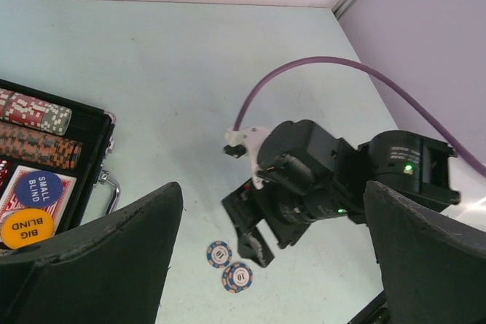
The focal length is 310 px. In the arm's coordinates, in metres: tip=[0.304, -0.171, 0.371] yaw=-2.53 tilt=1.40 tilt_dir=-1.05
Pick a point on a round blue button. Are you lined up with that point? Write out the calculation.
Round blue button: pixel (38, 189)
Spot straight below the gripper: (149, 272)
Offset right in the image: about -0.150 m
Offset up in the image: about 0.083 m
Image right, in the arm's axes = (cos(yaw), sin(yaw)) = (cos(-2.53), sin(-2.53)) = (-0.819, -0.574)
Image up, in the arm's axes = (-sin(yaw), cos(yaw)) = (0.574, -0.819)
Move = offset right * image right + offset up * image up = -0.150 * (-0.819, -0.574) + 0.083 * (0.574, -0.819) = (0.170, 0.018) m
Goal = tip + move = (0.304, -0.171) + (0.170, 0.018) = (0.474, -0.153) m
Length of the move = sqrt(0.170^2 + 0.018^2) = 0.171 m
Lined up (within 0.02 m)? 0.171 >= 0.02, so no
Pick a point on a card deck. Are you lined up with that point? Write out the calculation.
Card deck: pixel (9, 205)
Spot straight below the gripper: (149, 272)
Offset right in the image: about -0.173 m
Offset up in the image: about 0.060 m
Image right, in the arm's axes = (cos(yaw), sin(yaw)) = (cos(-2.53), sin(-2.53)) = (-0.819, -0.574)
Image up, in the arm's axes = (-sin(yaw), cos(yaw)) = (0.574, -0.819)
Move = offset right * image right + offset up * image up = -0.173 * (-0.819, -0.574) + 0.060 * (0.574, -0.819) = (0.176, 0.050) m
Goal = tip + move = (0.304, -0.171) + (0.176, 0.050) = (0.480, -0.121) m
Length of the move = sqrt(0.176^2 + 0.050^2) = 0.183 m
Lined up (within 0.02 m)? 0.183 >= 0.02, so no
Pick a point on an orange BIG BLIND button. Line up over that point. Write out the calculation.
Orange BIG BLIND button: pixel (28, 225)
Spot straight below the gripper: (149, 272)
Offset right in the image: about -0.148 m
Offset up in the image: about 0.039 m
Image right, in the arm's axes = (cos(yaw), sin(yaw)) = (cos(-2.53), sin(-2.53)) = (-0.819, -0.574)
Image up, in the arm's axes = (-sin(yaw), cos(yaw)) = (0.574, -0.819)
Move = offset right * image right + offset up * image up = -0.148 * (-0.819, -0.574) + 0.039 * (0.574, -0.819) = (0.144, 0.053) m
Goal = tip + move = (0.304, -0.171) + (0.144, 0.053) = (0.448, -0.118) m
Length of the move = sqrt(0.144^2 + 0.053^2) = 0.153 m
Already lined up (within 0.02 m)? 0.153 >= 0.02, so no
